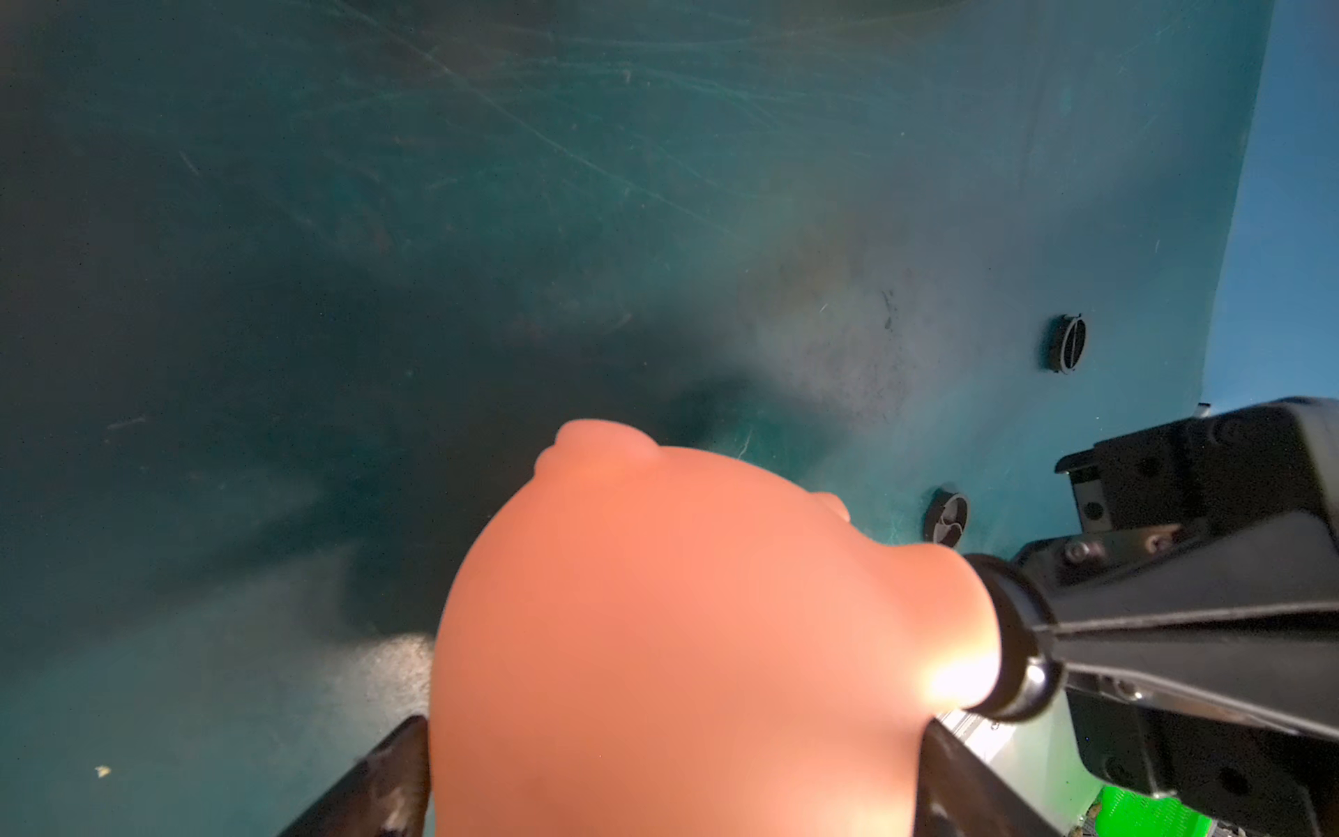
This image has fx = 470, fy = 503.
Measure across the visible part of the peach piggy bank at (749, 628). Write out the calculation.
Physical size ≈ 10.8 cm
Opposite edges: (440, 628), (997, 628)
Size in the image = 997 - 440 = 557 px
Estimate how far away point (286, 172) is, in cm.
9.8
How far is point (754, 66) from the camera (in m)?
0.146
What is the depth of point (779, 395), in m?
0.185
